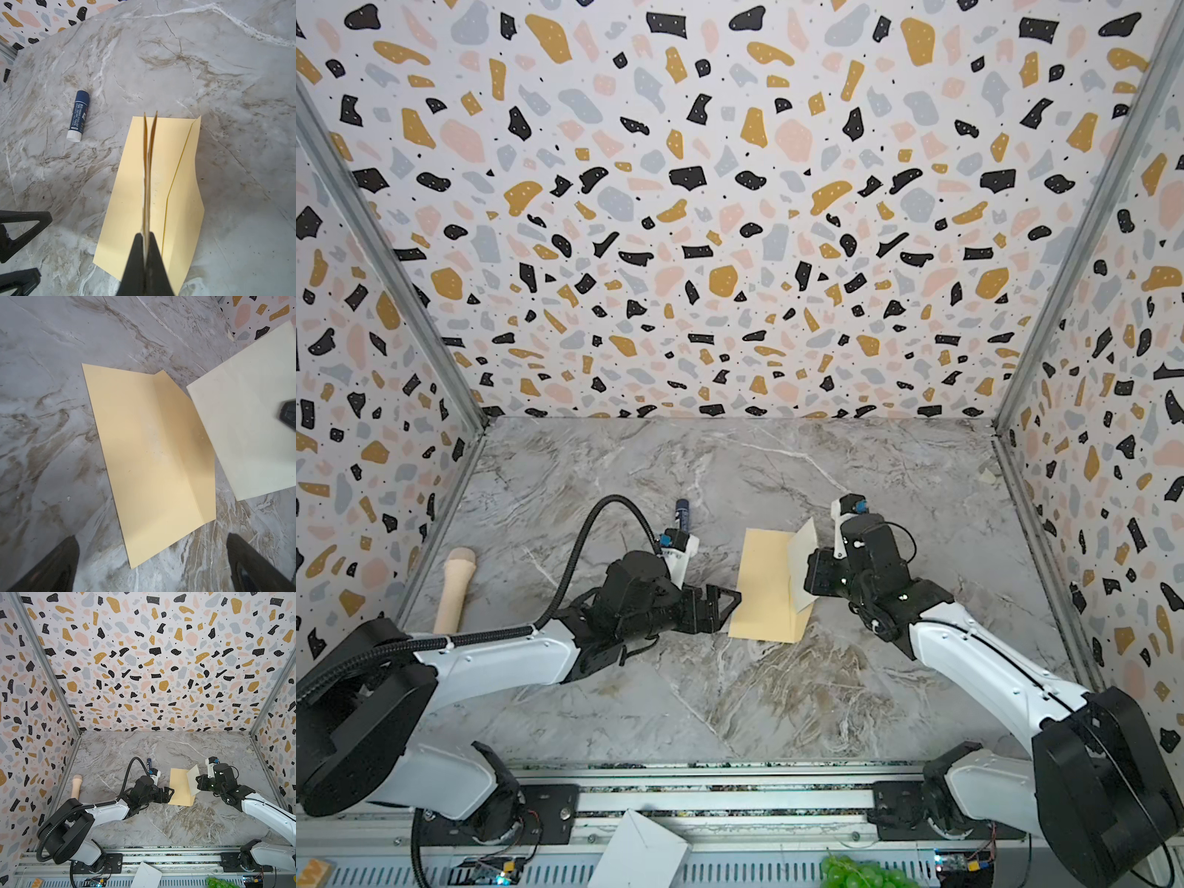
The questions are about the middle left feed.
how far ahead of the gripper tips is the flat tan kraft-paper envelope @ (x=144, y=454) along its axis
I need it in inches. 4.8
